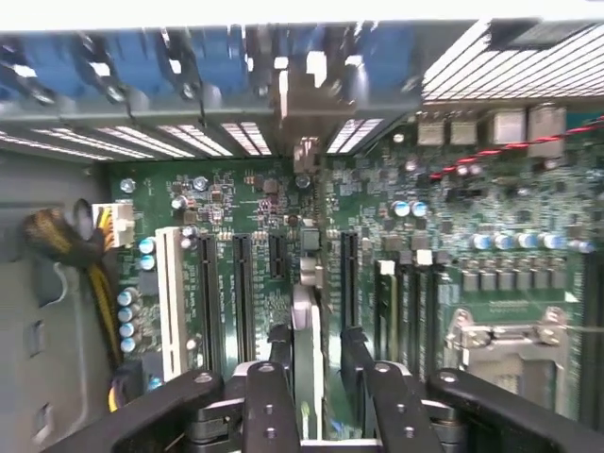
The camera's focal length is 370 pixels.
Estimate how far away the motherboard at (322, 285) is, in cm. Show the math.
True size: about 27.1 cm
Edges: (120, 304), (582, 261)
Size in pixels = sqrt((582 - 120)^2 + (304 - 261)^2) = 464 px
Depth = focal length * true size / size in pixels = 370 * 27.1 / 464 = 21.6 cm
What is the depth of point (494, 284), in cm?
21.4
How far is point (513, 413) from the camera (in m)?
0.084
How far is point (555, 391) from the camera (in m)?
0.223
